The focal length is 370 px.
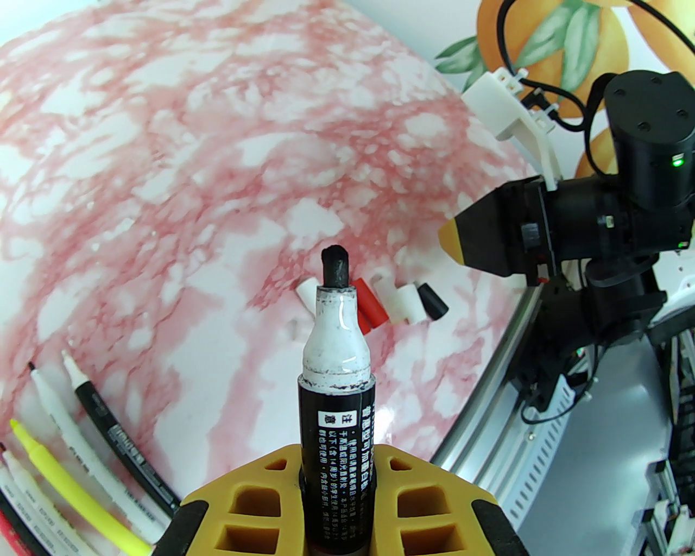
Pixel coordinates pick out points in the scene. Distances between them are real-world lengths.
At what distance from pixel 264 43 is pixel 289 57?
41mm

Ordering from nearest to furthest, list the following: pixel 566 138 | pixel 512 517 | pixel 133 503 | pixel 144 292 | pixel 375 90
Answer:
1. pixel 133 503
2. pixel 144 292
3. pixel 512 517
4. pixel 375 90
5. pixel 566 138

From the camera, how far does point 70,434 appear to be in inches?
6.04

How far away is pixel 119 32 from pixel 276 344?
1.374 ft

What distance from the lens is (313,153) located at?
0.329m

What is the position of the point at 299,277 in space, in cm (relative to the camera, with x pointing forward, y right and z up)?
(27.2, -2.8, 0.1)

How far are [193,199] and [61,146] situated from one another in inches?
5.61

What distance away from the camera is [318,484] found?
0.065m

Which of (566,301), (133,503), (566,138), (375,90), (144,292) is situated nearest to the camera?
(133,503)

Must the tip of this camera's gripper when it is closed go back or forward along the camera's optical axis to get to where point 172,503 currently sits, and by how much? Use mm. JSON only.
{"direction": "forward", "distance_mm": 71}

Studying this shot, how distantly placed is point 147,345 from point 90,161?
0.162 m

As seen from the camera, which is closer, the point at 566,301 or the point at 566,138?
the point at 566,301

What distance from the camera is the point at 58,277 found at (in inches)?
7.65

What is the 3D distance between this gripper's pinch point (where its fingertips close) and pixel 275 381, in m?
0.148

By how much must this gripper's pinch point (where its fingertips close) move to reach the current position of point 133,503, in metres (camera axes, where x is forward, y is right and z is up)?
(0.062, -0.112, -0.083)

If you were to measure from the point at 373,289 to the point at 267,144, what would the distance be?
159mm

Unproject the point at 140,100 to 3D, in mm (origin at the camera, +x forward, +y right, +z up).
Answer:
(276, -186, 170)

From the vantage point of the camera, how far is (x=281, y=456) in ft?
0.264

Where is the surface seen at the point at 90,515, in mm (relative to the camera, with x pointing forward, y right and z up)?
(136, -144, -137)

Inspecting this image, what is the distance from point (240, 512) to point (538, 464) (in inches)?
13.63

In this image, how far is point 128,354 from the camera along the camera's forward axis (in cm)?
20.0

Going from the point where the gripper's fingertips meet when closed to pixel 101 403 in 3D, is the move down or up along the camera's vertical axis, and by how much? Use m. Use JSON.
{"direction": "down", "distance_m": 0.026}

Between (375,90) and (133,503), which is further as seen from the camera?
(375,90)

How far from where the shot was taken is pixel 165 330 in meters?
0.216

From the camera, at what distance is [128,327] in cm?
20.6

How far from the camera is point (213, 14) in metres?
0.374

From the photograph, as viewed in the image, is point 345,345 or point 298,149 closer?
point 345,345
